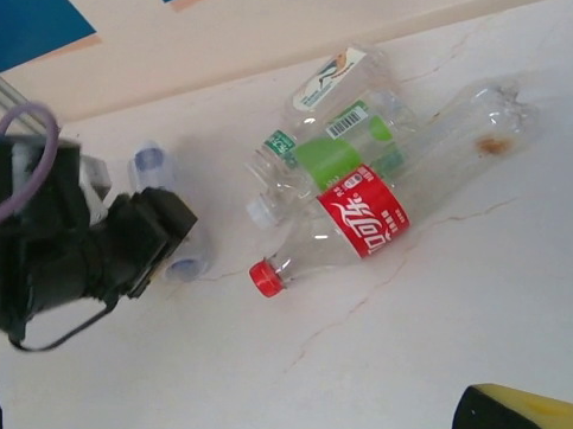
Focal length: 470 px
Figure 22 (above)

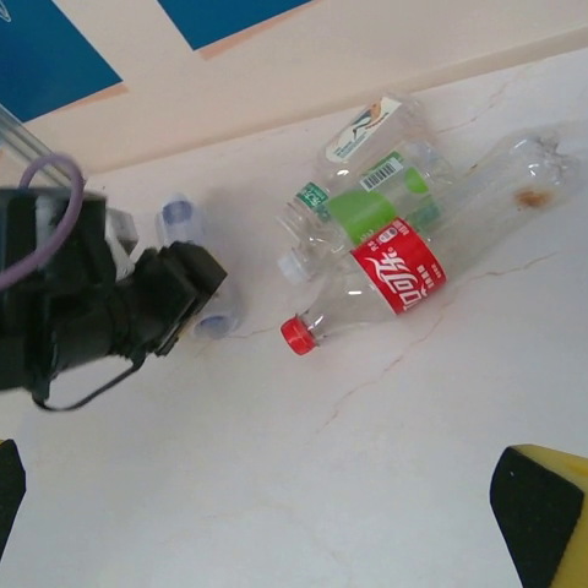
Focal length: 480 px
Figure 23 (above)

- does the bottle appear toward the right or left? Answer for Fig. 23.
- Right
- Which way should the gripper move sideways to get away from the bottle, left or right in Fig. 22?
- Left
